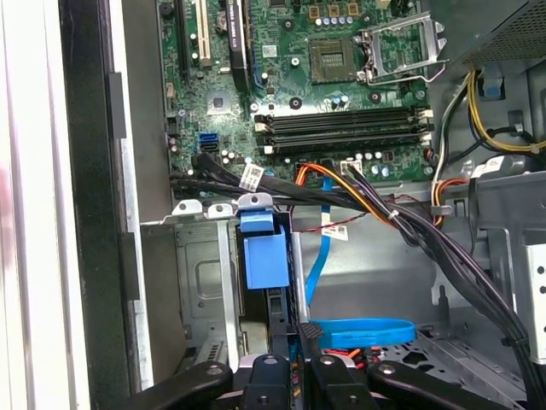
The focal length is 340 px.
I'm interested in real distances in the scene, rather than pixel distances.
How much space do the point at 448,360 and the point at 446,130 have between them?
20.1 centimetres

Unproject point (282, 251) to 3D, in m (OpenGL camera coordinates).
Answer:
(0.006, -0.022, -0.172)

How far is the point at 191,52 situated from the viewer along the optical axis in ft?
1.018

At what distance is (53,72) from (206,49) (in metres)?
0.160

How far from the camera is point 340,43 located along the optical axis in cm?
31.7

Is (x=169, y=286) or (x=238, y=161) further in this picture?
(x=238, y=161)

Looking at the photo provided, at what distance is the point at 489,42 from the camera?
0.834ft

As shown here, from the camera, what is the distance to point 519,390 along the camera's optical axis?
8.38 inches

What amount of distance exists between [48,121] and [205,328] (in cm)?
25.3

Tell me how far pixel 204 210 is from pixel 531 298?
6.82 inches

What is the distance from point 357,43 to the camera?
1.041 ft

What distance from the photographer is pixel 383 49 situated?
317 mm

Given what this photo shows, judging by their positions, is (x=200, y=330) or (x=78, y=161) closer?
(x=78, y=161)

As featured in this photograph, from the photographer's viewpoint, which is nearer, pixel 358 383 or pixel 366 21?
pixel 358 383

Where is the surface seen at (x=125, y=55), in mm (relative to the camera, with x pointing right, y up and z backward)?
(-71, 75, -164)

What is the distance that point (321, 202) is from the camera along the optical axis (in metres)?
0.259

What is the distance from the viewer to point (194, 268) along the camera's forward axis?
0.323 meters

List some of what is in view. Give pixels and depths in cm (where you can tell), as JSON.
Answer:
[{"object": "black cables", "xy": [253, 178]}, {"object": "blue-framed silver disk", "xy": [266, 260], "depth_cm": 17.1}]
